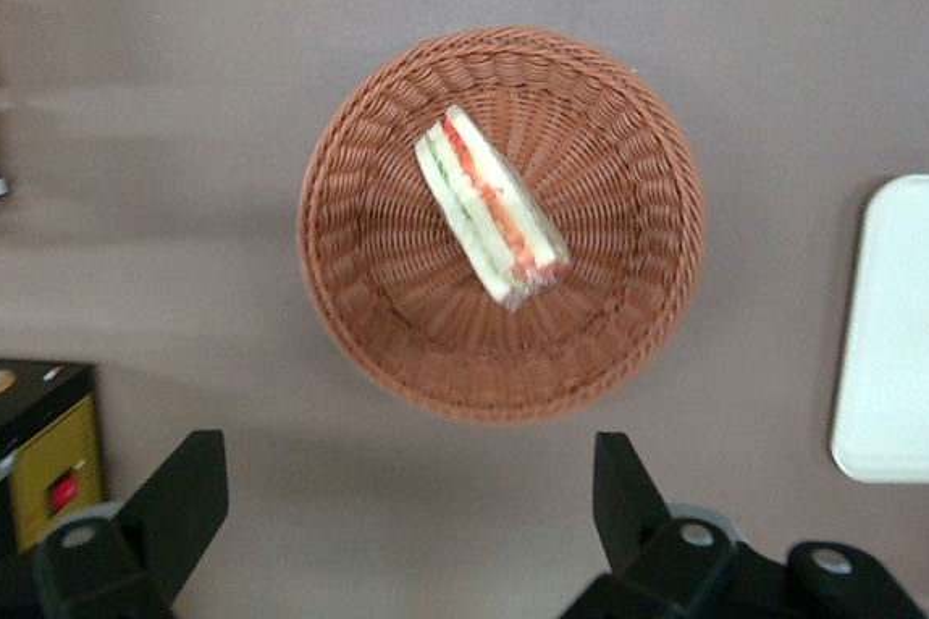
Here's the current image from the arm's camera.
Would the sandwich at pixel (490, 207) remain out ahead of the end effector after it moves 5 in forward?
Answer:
Yes
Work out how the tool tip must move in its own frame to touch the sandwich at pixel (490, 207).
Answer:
Right 1.3 in, up 1.3 in, forward 9.8 in
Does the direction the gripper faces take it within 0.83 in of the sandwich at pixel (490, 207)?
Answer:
No
